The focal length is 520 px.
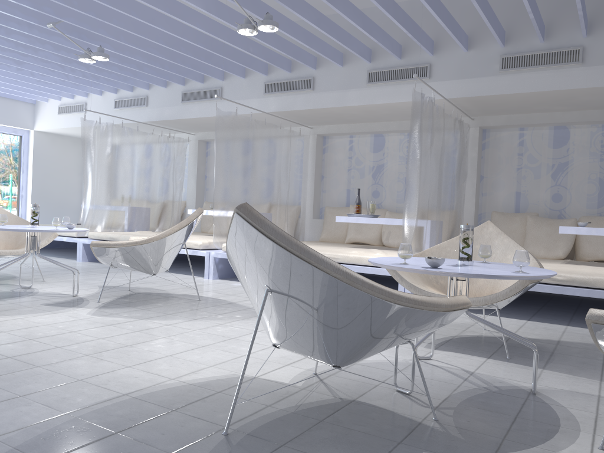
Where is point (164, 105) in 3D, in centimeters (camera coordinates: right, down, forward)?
(-195, -171, 743)

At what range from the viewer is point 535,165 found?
6009 millimetres

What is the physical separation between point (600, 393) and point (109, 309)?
303 centimetres

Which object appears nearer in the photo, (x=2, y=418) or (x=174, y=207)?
(x=2, y=418)

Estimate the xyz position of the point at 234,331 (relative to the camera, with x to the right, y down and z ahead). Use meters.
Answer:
(-0.41, 0.64, 3.19)

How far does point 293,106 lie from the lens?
631 centimetres

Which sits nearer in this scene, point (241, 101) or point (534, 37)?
point (534, 37)

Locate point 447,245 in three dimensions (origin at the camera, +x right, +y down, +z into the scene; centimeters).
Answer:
(100, 13, 359)

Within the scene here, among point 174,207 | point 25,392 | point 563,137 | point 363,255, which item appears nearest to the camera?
point 25,392

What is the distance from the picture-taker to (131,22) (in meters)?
5.13

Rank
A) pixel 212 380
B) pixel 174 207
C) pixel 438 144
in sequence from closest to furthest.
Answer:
pixel 212 380
pixel 438 144
pixel 174 207

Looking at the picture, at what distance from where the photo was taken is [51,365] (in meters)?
2.35

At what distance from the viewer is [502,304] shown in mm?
3062

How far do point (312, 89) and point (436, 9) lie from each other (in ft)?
6.79

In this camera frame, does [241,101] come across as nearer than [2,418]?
No

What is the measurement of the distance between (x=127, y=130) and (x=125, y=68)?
91cm

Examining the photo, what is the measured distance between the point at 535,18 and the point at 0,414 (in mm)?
4628

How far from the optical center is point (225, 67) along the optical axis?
6.35 meters

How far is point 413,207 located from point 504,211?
2138 millimetres

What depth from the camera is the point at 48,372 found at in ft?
7.37

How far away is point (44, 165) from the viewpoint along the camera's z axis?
929cm

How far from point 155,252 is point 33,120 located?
21.5ft

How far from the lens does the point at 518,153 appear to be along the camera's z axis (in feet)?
20.0
